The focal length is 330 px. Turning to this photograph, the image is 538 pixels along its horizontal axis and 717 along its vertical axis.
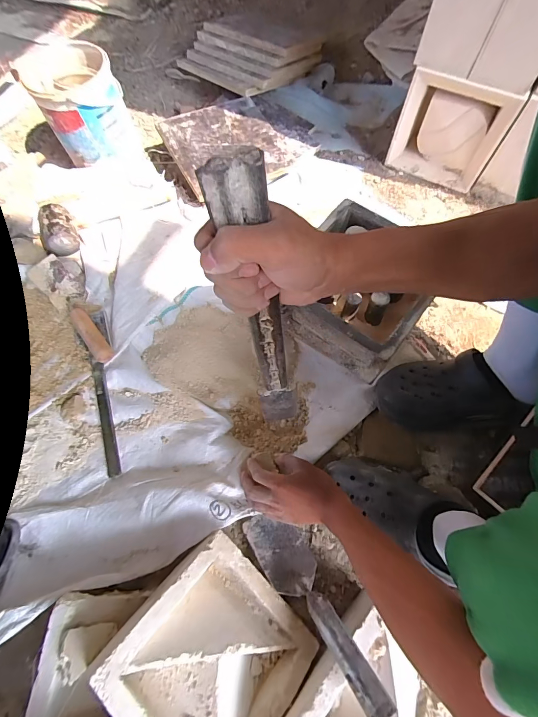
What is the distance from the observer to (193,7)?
1.011 metres

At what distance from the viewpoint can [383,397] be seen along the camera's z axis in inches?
21.68

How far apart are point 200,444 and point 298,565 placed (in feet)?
0.774

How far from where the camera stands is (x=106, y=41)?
98.0cm

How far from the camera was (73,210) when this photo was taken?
72.4 cm

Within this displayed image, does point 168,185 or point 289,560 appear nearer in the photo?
point 289,560

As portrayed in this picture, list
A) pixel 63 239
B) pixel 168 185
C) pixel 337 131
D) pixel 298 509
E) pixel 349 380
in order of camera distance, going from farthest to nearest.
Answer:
pixel 337 131 > pixel 168 185 > pixel 63 239 > pixel 349 380 > pixel 298 509

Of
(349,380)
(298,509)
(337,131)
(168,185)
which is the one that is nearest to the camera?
(298,509)

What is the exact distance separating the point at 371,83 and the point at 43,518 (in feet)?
4.075

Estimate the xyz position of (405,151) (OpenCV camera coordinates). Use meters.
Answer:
(0.314, -0.478, 0.769)

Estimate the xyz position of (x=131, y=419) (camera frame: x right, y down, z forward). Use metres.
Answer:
(-0.247, 0.109, 0.598)

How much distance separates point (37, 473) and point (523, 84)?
1.049 metres

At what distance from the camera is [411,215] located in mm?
754

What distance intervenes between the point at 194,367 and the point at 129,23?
3.714ft

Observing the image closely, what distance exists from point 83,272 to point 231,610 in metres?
0.682

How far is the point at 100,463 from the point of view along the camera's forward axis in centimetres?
57.1

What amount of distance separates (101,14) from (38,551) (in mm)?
1435

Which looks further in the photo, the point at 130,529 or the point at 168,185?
the point at 168,185

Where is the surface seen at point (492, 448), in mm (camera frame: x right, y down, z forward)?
(385, 156, 576)

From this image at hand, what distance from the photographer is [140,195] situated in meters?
0.750

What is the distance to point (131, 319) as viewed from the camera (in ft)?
2.134

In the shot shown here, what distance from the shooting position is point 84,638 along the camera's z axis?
1.372 feet

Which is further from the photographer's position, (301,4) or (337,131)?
(301,4)
